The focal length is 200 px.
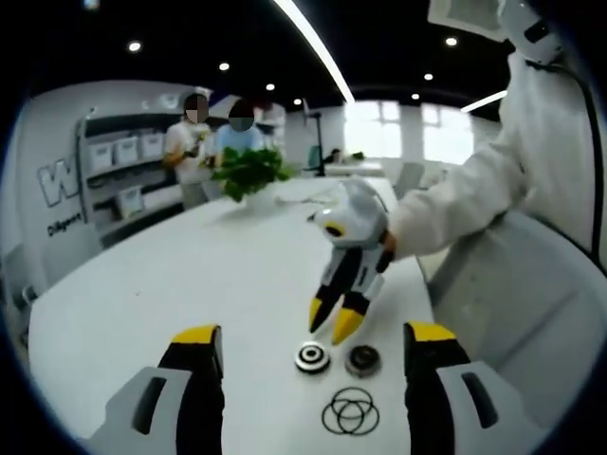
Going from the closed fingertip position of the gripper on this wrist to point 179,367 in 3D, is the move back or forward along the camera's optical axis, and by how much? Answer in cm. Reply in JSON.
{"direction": "back", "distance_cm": 6.0}

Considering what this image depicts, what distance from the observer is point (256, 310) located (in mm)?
310

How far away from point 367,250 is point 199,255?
47.0 centimetres

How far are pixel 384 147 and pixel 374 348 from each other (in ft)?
17.019

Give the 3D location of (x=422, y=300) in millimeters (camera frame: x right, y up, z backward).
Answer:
(197, -117, -297)

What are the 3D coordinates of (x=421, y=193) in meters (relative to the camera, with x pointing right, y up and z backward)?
(0.179, 0.062, -0.281)

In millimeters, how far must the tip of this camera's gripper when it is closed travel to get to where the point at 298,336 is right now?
167

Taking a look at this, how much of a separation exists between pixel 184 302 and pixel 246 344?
17.2 centimetres

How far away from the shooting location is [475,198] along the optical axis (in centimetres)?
23.3

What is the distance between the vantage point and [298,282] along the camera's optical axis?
385 millimetres

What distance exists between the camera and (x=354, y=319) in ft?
0.701

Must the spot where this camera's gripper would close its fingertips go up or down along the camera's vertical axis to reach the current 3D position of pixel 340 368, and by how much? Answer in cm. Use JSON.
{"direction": "down", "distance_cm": 10.6}

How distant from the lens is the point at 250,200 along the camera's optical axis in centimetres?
86.1

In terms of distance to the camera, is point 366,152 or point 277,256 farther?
point 366,152

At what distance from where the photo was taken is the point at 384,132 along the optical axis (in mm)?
4383

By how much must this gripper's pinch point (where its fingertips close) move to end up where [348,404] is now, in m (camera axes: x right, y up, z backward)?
(0.039, -0.125, -0.039)

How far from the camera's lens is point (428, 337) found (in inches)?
3.00

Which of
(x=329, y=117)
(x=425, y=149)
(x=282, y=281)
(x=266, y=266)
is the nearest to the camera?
(x=282, y=281)

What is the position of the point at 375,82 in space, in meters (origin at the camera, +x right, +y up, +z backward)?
(1.480, 3.352, -3.423)

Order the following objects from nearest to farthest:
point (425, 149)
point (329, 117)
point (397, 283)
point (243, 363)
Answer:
point (243, 363) < point (397, 283) < point (425, 149) < point (329, 117)

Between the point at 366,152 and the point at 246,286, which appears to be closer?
the point at 246,286

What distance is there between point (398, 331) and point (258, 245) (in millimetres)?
425

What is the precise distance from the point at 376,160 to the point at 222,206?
14.964ft

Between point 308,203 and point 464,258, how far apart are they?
30.75 inches

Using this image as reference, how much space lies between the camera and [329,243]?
539 millimetres

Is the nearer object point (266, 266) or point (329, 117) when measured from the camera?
point (266, 266)

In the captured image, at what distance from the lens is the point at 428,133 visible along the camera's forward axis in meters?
3.972
